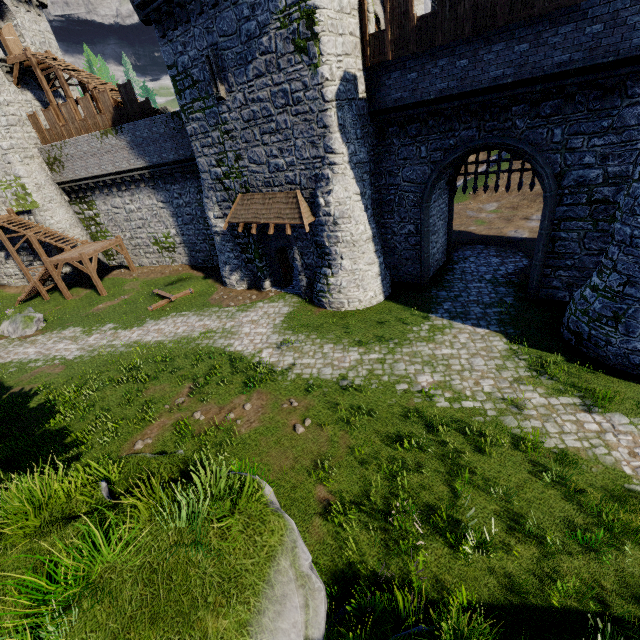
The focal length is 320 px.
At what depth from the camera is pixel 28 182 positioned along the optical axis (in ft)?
78.3

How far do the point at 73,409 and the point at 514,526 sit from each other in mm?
15275

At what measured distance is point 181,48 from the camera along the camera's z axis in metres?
15.2

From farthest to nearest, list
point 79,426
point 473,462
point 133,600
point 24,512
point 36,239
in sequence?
point 36,239 → point 79,426 → point 473,462 → point 24,512 → point 133,600

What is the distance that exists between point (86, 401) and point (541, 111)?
68.3 ft

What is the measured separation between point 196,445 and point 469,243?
20.7 m

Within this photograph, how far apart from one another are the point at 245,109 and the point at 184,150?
25.4 ft

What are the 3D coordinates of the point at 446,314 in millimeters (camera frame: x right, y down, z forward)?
(5769, -251, 14594)

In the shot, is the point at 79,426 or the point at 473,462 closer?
the point at 473,462

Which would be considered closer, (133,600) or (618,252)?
(133,600)

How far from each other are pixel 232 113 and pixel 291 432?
14.8 metres

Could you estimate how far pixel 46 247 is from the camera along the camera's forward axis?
1026 inches

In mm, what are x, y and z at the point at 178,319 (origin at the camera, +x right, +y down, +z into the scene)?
(-8263, -29, 18688)

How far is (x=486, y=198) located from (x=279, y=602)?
113 feet

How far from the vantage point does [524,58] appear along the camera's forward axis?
35.2ft

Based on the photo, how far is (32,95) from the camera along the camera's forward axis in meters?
24.6

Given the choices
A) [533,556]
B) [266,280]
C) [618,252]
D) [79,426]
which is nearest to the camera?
[533,556]

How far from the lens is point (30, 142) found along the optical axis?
2417 cm

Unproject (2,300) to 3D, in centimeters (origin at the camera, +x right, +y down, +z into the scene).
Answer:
(-2598, -160, 2619)

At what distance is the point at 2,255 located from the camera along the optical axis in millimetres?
27328

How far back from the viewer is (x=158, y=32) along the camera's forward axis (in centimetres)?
1550

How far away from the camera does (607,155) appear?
36.3ft

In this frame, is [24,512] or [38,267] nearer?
[24,512]
